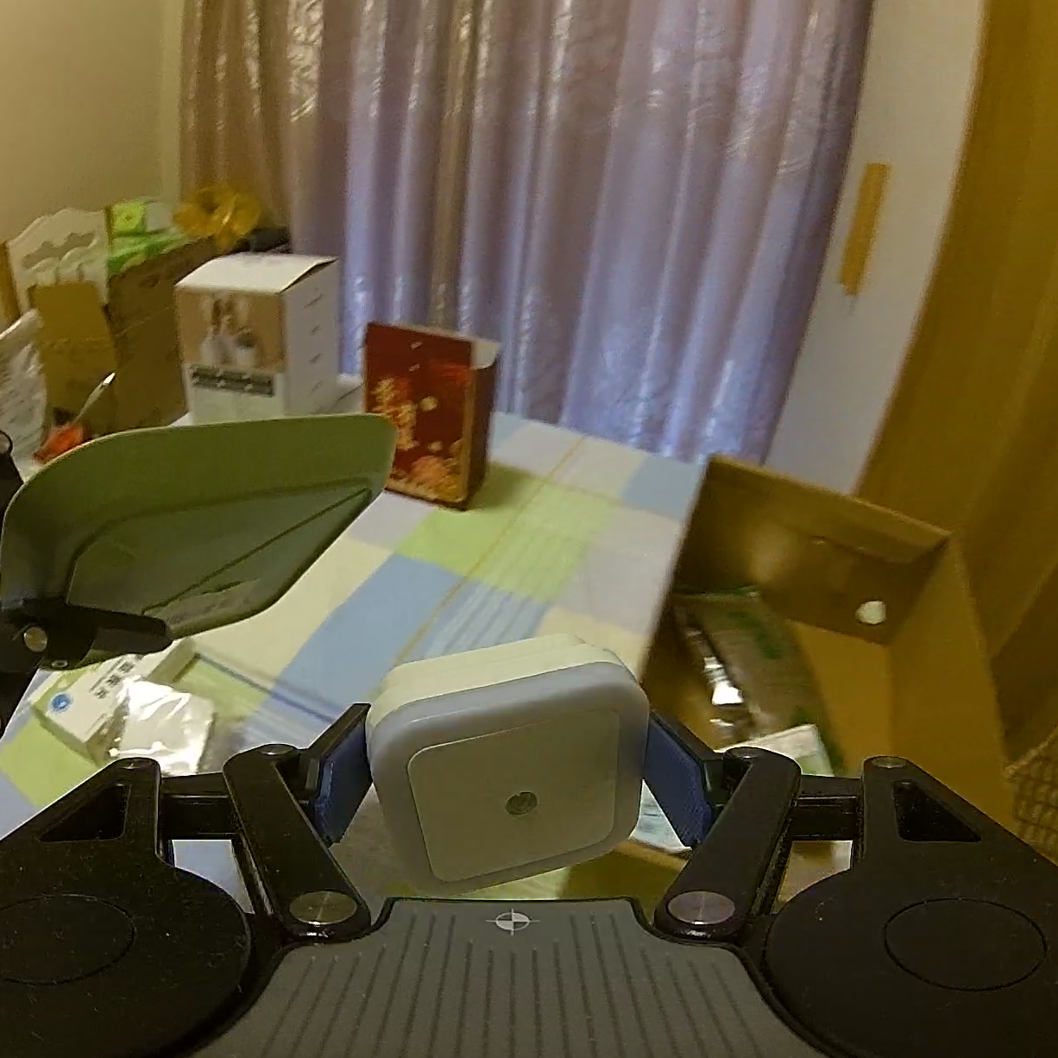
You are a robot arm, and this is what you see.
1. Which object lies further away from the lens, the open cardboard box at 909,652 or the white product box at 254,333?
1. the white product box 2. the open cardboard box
1
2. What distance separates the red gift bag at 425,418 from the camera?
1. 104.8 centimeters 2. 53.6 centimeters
2
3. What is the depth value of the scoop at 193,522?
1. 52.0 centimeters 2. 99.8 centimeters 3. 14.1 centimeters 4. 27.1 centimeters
3
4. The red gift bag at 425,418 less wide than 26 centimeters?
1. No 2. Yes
2
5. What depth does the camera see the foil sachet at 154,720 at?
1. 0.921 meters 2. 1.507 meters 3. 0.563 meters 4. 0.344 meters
4
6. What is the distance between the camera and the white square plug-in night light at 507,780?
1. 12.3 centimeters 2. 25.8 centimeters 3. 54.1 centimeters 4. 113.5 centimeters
1
